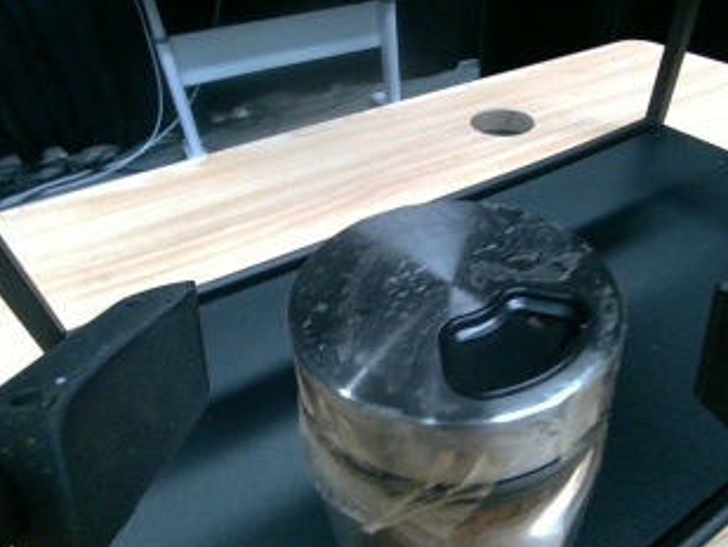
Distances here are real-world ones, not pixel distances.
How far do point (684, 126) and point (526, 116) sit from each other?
11.4 centimetres

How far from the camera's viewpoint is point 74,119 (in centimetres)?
168.5

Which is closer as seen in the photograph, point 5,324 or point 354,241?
point 354,241

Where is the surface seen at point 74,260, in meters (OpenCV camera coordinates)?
(-0.163, -0.007, 0.299)

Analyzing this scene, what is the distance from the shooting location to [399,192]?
32.0 centimetres

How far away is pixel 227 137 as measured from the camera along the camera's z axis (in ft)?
5.628

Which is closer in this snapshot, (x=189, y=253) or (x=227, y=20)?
(x=189, y=253)

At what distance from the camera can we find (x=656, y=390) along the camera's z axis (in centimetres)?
18.2

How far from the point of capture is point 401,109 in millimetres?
423

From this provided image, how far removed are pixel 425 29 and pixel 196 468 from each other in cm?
209.0

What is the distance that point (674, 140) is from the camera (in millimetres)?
329

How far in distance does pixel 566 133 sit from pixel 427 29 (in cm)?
183.6

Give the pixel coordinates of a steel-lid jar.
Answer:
(453, 378)

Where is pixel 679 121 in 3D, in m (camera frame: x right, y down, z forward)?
(0.236, -0.114, 0.364)

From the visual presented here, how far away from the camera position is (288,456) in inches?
7.25

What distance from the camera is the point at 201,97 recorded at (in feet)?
5.724

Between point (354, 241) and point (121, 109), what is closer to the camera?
point (354, 241)

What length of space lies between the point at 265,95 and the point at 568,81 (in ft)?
5.127
